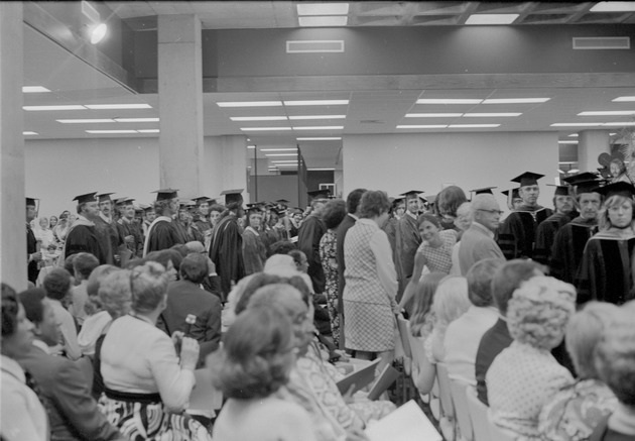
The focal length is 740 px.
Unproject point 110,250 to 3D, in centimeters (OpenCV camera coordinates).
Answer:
(-216, 32, 774)

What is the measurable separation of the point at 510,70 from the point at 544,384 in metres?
9.55

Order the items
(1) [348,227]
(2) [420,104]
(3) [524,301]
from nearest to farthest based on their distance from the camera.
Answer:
(3) [524,301], (1) [348,227], (2) [420,104]

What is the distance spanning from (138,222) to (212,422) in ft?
29.8

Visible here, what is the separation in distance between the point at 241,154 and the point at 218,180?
32.0 inches

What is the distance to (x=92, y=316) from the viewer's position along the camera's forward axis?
13.2 ft

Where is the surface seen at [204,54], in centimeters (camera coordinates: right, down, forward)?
(-172, -251, 1128)

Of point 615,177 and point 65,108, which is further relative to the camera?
point 65,108

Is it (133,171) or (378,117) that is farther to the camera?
(133,171)

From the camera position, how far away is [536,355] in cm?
247

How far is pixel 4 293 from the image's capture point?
2.22m

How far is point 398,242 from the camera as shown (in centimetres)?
739

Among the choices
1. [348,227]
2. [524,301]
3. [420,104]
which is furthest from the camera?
[420,104]

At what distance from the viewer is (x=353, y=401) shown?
3289 millimetres

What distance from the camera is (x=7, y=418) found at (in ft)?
6.71

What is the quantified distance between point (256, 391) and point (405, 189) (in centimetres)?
1552

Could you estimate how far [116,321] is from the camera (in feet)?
9.72

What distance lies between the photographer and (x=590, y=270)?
4852 mm

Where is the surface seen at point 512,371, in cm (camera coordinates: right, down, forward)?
(65, 50, 248)

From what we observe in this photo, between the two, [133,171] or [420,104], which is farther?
[133,171]

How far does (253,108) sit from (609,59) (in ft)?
19.7

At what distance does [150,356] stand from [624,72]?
10.3 metres

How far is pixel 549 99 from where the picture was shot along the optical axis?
1304cm
